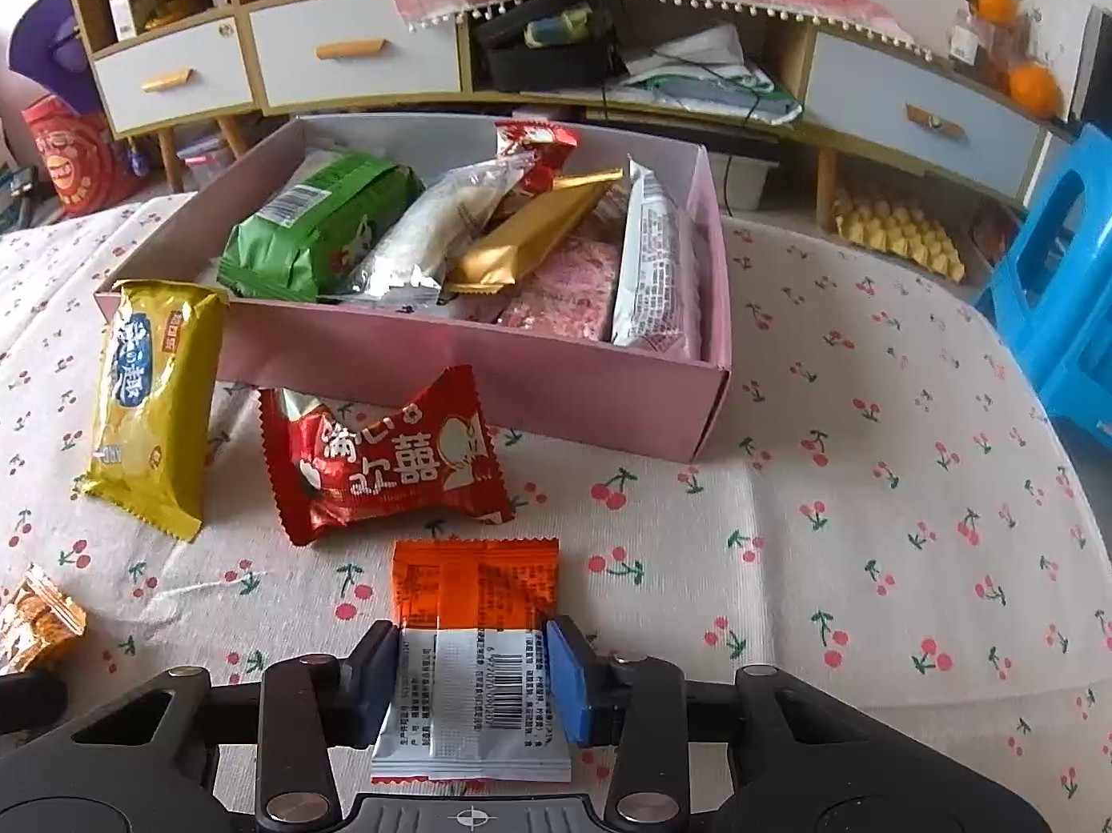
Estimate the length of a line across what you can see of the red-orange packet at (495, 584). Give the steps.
Physical span ≈ 4.2 cm
Edge pixels: (391, 584), (556, 584)
Apparent span = 556 - 391 = 165 px
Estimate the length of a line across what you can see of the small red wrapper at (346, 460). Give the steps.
Physical span ≈ 7.2 cm
Edge pixels: (268, 470), (491, 443)
Apparent span = sqrt((491 - 268)^2 + (470 - 443)^2) = 225 px
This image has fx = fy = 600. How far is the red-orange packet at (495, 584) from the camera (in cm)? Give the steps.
Distance = focal length * physical span / apparent span = 600 * 4.2 / 165 = 15.3 cm
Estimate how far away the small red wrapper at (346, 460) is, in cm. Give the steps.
Distance = focal length * physical span / apparent span = 600 * 7.2 / 225 = 19.2 cm
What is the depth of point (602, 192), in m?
0.240
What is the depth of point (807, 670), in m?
0.154
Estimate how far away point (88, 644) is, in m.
0.166
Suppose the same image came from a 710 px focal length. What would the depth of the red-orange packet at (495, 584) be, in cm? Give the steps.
Distance = focal length * physical span / apparent span = 710 * 4.2 / 165 = 18.1 cm
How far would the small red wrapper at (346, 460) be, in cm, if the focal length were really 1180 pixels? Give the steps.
Distance = focal length * physical span / apparent span = 1180 * 7.2 / 225 = 37.8 cm
